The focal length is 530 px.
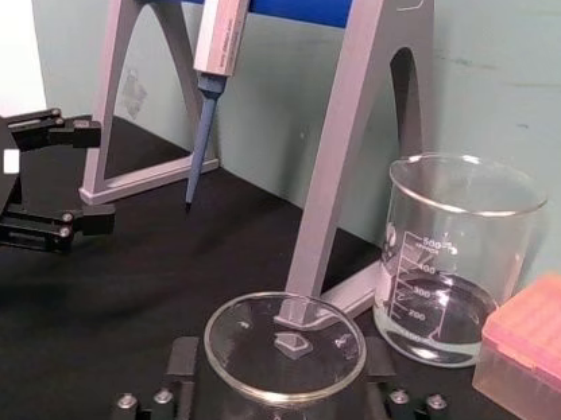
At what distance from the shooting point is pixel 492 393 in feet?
1.089

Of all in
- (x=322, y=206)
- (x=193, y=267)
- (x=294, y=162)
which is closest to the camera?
(x=322, y=206)

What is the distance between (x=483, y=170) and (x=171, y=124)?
0.441 meters

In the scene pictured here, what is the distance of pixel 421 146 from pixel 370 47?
106 mm

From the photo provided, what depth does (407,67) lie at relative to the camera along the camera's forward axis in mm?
340

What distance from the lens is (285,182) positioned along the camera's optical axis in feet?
1.847

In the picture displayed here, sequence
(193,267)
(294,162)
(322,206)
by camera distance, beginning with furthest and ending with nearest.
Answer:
(294,162) > (193,267) > (322,206)

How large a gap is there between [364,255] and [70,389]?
263 millimetres

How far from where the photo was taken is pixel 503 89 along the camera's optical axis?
0.368 metres

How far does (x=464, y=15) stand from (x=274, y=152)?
0.246 m

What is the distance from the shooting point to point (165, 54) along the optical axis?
2.161 ft

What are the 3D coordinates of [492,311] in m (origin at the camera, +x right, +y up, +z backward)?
(0.132, -0.063, -0.339)

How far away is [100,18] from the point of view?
2.475 feet

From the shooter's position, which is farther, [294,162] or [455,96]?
[294,162]

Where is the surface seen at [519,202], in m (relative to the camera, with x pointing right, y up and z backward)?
(0.149, 0.005, -0.339)

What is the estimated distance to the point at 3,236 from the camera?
0.924ft

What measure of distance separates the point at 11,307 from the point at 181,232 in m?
0.163

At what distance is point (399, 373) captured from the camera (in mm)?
349

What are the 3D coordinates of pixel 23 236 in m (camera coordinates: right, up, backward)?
(-0.140, -0.014, -0.283)

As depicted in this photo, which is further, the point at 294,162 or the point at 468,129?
the point at 294,162

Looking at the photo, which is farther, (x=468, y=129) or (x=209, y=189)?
(x=209, y=189)

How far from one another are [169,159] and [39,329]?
0.325 meters

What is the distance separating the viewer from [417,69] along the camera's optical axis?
0.339 metres
